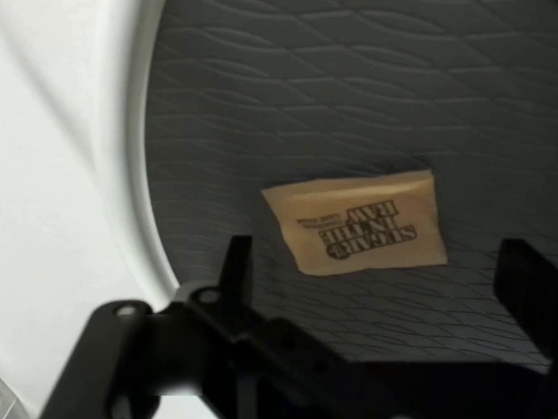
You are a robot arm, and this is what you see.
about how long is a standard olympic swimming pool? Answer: 50 metres
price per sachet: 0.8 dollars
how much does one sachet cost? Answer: 0.8 dollars
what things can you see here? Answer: a small brown packet with dark printing, a dark textured surface with a curved white rim, and black gripper parts.
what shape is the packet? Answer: it's roughly rectangular and flat, with slightly uneven edges.
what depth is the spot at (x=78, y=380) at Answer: 8.8 cm
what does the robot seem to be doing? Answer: it looks like the gripper is moving in to pick up the little packet, or has just put it down.
